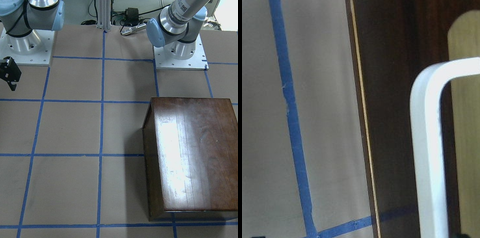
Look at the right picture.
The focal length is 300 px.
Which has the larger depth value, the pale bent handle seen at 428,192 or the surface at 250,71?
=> surface at 250,71
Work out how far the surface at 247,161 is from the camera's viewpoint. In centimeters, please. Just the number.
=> 25.0
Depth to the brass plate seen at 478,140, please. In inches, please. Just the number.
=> 5.8
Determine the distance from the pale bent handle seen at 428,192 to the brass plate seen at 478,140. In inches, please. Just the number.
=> 1.4
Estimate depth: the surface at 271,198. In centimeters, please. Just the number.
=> 26.0
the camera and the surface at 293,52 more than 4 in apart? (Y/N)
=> Y.
